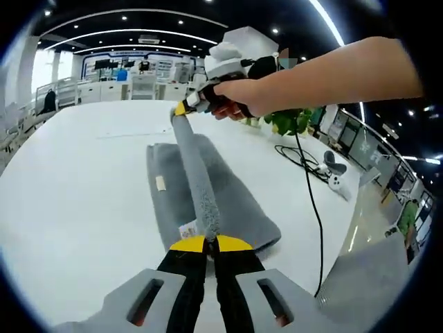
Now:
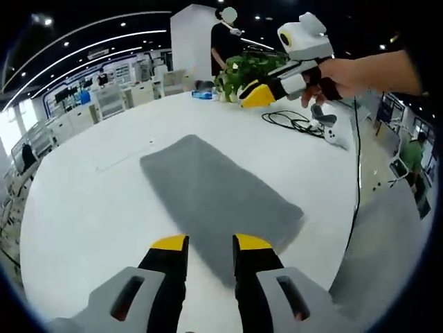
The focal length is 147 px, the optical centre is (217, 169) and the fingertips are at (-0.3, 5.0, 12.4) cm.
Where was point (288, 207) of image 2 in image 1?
[265, 221]
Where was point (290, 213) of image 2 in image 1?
[266, 230]
